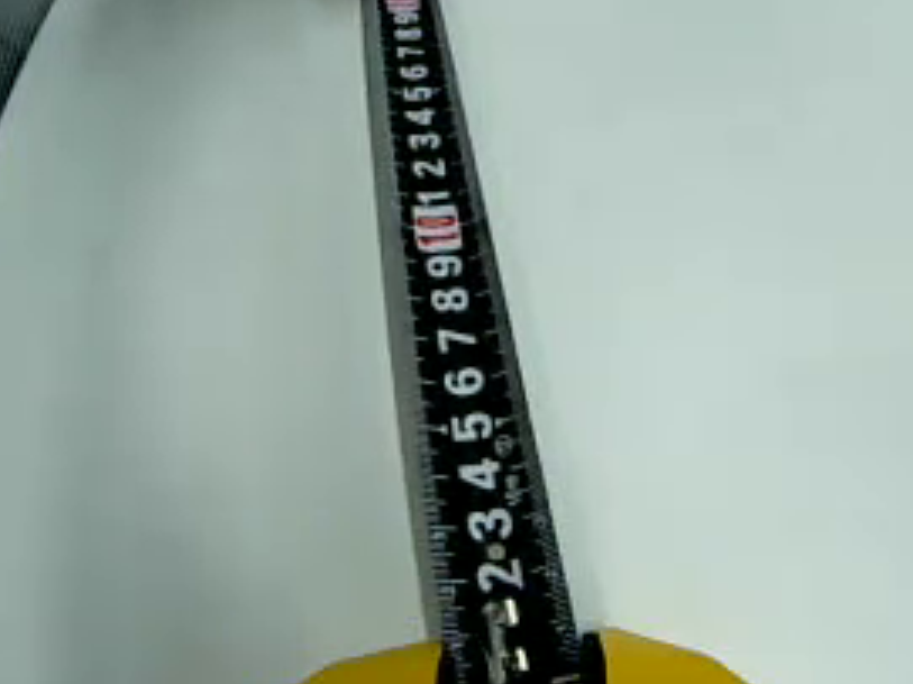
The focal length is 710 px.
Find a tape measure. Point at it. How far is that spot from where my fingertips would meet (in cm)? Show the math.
Where the fingertips would meet: pixel (542, 616), depth ≈ 12.5 cm
Tape measure: pixel (507, 628), depth ≈ 11.8 cm
Forward = object depth - fingertip depth = 11.8 - 12.5 = -0.7 cm
Right of the fingertips ≈ -0.7 cm
Down from the fingertips ≈ -0.1 cm
Straight-line distance = sqrt(forward^2 + right^2 + down^2) = sqrt((-0.7)^2 + (-0.7)^2 + (-0.1)^2) = 1.0 cm
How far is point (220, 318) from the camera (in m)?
0.171
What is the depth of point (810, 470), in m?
0.139
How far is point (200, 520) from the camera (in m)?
0.142
